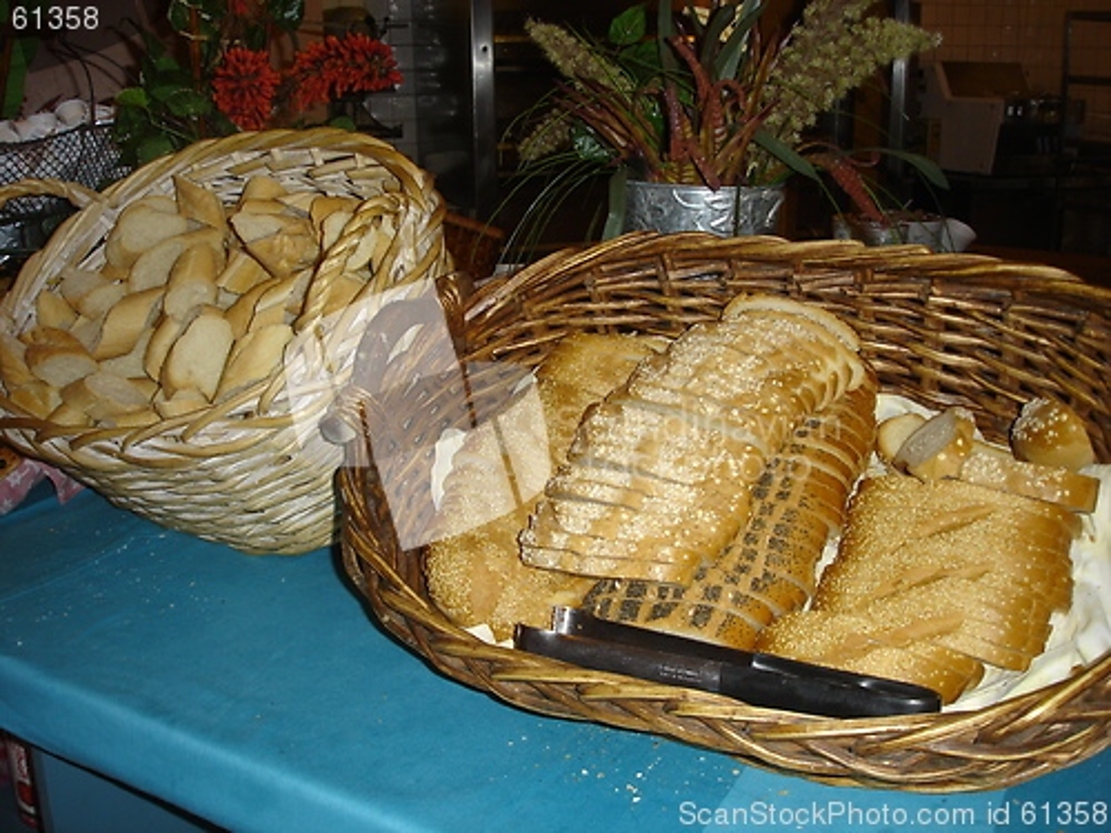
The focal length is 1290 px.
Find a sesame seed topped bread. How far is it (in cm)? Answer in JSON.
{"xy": [689, 443], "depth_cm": 79.6}
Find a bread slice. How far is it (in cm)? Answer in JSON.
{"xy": [1032, 480], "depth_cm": 81.3}
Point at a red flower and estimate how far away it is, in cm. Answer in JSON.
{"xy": [343, 69], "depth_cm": 120.4}
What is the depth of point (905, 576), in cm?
76.3
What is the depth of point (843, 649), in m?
0.71
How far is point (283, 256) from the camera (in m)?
0.90
